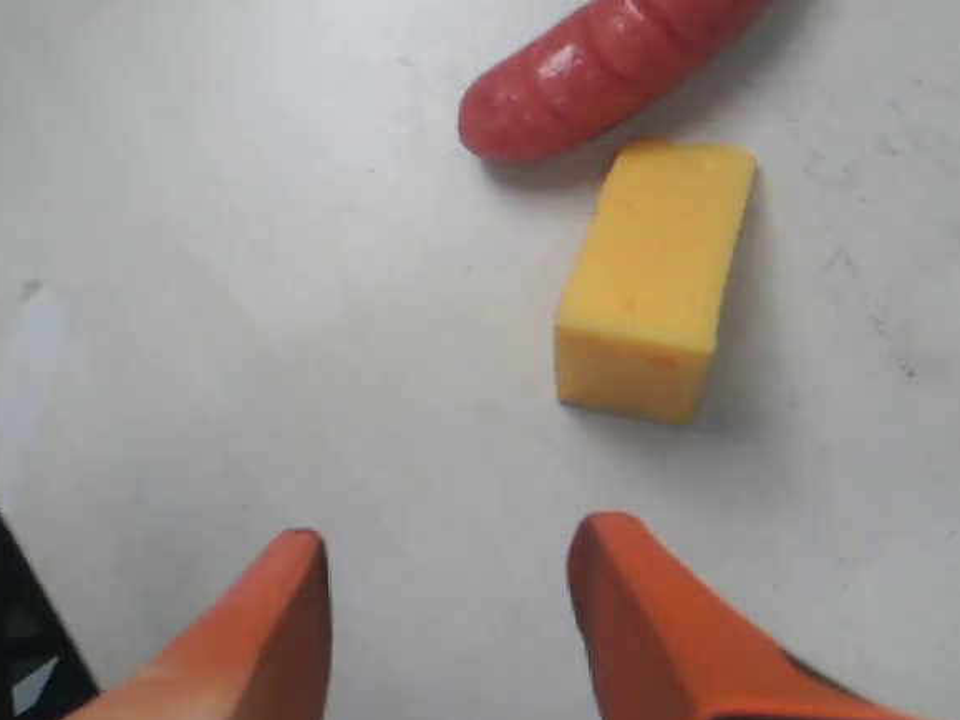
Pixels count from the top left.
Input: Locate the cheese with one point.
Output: (x=654, y=274)
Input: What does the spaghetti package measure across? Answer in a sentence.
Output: I can't see the spaghetti package here.
